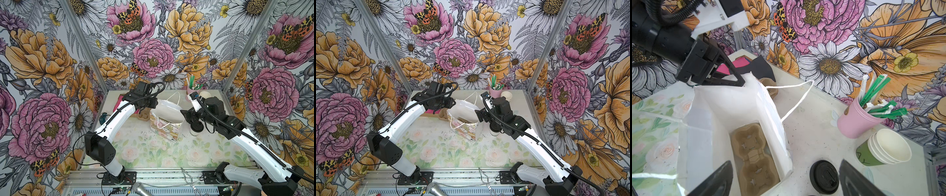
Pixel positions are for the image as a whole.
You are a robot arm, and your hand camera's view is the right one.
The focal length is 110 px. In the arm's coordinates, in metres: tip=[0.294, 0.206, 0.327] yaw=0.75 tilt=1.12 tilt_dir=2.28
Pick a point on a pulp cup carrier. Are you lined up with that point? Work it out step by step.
Pulp cup carrier: at (754, 159)
Where the gripper would land, going straight down: (776, 186)
Offset right in the image ≈ -0.074 m
Offset up in the image ≈ 0.065 m
Image right, in the arm's axes = (cos(yaw), sin(yaw)) = (cos(0.75), sin(0.75)) = (0.732, 0.682)
Image up, in the arm's axes = (-sin(yaw), cos(yaw)) = (-0.682, 0.732)
Move = offset right · image right + offset up · image up = -0.074 · (0.732, 0.682) + 0.065 · (-0.682, 0.732) = (-0.098, -0.003) m
Target = tip + move = (0.294, 0.206) + (-0.098, -0.003) = (0.196, 0.203) m
Distance to move = √((-0.098)² + (-0.003)²) = 0.098 m
Lined up (within 0.02 m)? 0.098 ≥ 0.02, so no
